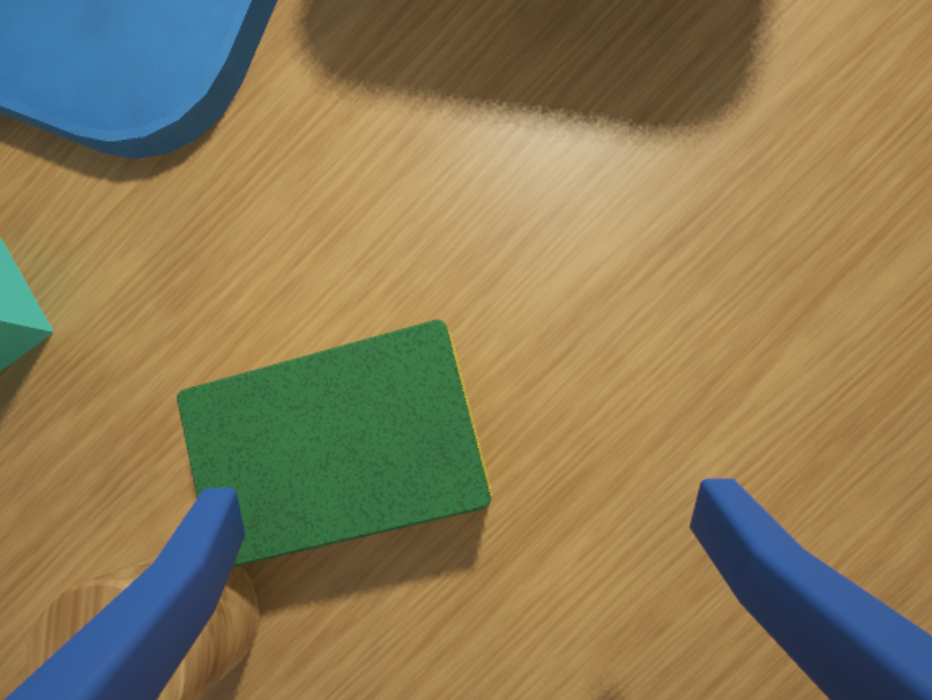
end effector advance needed to reach the sponge @ <340, 442>:
57 millimetres
jaw tip to pixel <757, 273> distance:
144 millimetres
pixel <544, 151> ahead of fingertips along the tool axis:
125 millimetres
distance from fingertips to pixel <802, 278>:
153 millimetres
lateral correction for the sponge @ <340, 442>:
Left: 36 millimetres
